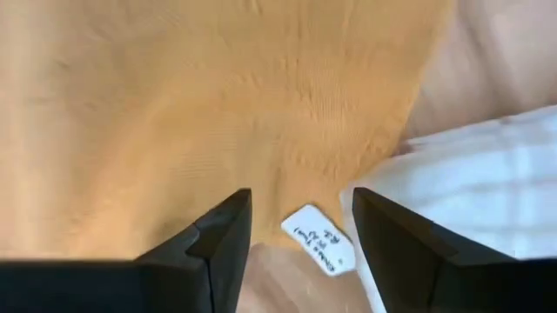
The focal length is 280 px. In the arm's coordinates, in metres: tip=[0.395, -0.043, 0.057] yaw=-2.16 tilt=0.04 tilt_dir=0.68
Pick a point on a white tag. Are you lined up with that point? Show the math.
White tag: pixel (308, 226)
Going straight down, the gripper lands at: (298, 152)
Error right in the picture ≈ 0.008 m
Error up in the picture ≈ -0.053 m
Picture right, in the arm's axes = (cos(yaw), sin(yaw)) = (cos(-2.16), sin(-2.16)) = (-0.556, -0.831)
Picture up, in the arm's axes = (-sin(yaw), cos(yaw)) = (0.831, -0.556)
Move = error right · picture right + error up · picture up = 0.008 · (-0.556, -0.831) + (-0.053) · (0.831, -0.556) = (-0.048, 0.023) m
Goal = tip + move = (0.395, -0.043) + (-0.048, 0.023) = (0.347, -0.020) m
Distance to move = √((-0.048)² + 0.023²) = 0.053 m
Lined up (within 0.02 m)? 0.053 ≥ 0.02, so no
